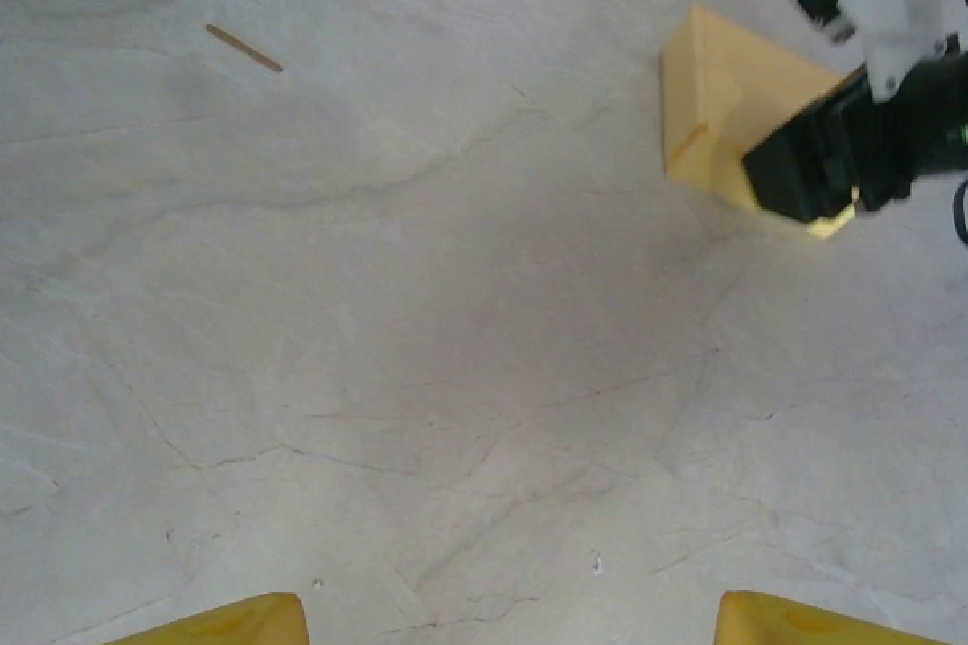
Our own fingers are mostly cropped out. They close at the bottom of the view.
[request] what sideways move puts the gripper in line with the thin stick seen at x=216, y=31?
[reply] left: 14.6cm
[request] How far does the TCP still need to travel forward to reach the level of the thin stick seen at x=216, y=31?
[reply] 29.5cm
[request] image from the wrist: is it up or down to get on the thin stick seen at x=216, y=31
[reply] up
